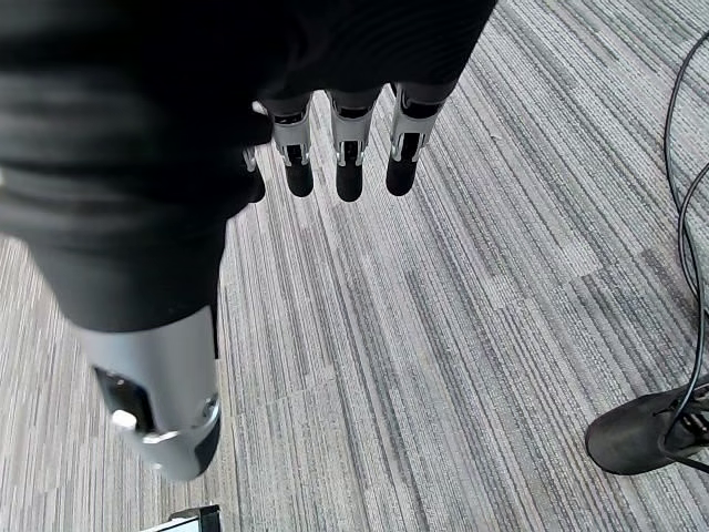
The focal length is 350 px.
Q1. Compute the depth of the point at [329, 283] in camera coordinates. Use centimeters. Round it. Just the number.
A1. 71

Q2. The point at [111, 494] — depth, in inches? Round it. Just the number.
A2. 31

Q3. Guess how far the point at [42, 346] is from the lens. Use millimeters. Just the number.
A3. 1037

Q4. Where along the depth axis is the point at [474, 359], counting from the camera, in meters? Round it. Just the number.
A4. 0.54

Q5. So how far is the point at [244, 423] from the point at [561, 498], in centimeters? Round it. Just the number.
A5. 58

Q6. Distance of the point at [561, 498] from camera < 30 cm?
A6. no

